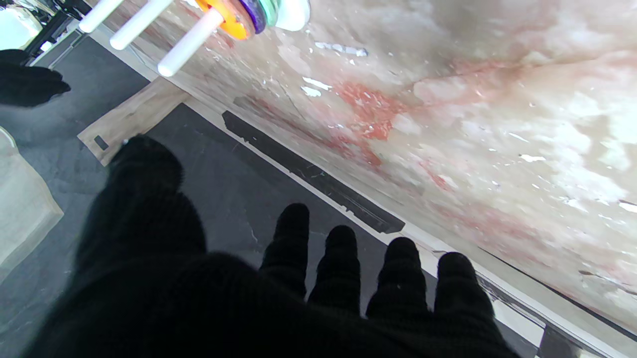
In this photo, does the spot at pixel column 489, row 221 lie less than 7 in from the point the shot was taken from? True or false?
False.
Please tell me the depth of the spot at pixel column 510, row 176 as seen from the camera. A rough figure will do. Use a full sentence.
The camera sees the spot at pixel column 510, row 176 at a depth of 9 in.
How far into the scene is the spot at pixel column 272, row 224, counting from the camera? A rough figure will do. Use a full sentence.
Seen from the camera, the spot at pixel column 272, row 224 lies at a depth of 25 in.
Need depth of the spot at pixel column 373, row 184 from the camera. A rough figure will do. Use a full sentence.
The spot at pixel column 373, row 184 is at a depth of 20 in.
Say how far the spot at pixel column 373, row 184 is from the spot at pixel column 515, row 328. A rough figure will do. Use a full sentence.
Going straight from the spot at pixel column 373, row 184 to the spot at pixel column 515, row 328 covers 13 in.
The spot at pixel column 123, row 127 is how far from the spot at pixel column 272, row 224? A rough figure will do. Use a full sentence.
The vector from the spot at pixel column 272, row 224 to the spot at pixel column 123, row 127 has a length of 21 in.
